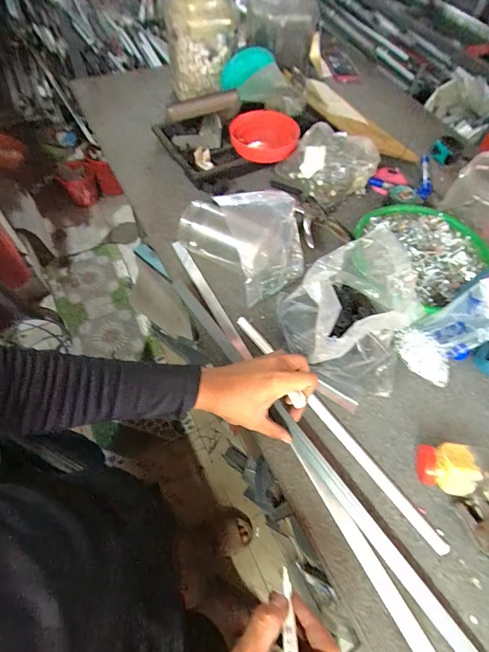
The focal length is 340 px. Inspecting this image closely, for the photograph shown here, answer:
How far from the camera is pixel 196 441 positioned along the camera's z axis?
1.564 m

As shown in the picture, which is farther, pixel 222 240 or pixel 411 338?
pixel 222 240

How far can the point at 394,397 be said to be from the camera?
52.0 cm

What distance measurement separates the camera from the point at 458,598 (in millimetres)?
397

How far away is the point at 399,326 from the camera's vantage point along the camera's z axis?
368 millimetres

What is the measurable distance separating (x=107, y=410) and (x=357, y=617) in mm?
371

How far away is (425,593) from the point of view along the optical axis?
391 mm

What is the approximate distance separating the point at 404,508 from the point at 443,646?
13.3 centimetres

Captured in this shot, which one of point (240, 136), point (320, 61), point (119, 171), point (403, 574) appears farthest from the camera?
point (320, 61)

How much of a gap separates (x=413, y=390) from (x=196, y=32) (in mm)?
905

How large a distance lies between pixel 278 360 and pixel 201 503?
123.9 cm

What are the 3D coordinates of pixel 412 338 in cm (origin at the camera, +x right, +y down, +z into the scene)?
(27.0, 2.0, 54.8)

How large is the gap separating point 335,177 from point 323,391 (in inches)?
17.34

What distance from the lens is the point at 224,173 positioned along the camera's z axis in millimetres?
746

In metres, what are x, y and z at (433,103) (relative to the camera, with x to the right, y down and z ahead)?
(1.106, -1.302, 1.992)

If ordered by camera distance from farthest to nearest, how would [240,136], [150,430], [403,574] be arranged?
[150,430], [240,136], [403,574]

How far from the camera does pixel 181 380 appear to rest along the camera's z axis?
426mm

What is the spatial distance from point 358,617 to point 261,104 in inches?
39.21

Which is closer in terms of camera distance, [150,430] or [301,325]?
[301,325]

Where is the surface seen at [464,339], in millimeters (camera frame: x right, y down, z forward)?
(329, 21, 509)

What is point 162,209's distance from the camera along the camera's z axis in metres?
0.729

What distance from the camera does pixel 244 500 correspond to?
4.670 feet

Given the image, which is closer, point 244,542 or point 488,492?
point 488,492
